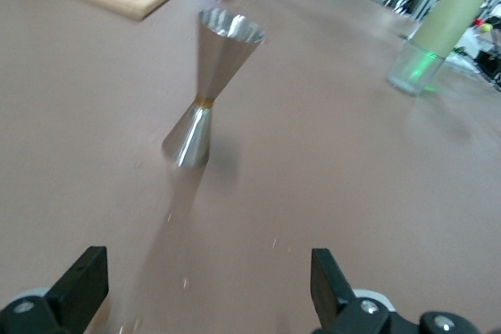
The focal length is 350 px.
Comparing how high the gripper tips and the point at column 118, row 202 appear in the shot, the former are lower.
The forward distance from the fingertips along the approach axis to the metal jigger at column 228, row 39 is 5.7 centimetres.
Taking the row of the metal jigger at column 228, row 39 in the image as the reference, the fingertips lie below it.
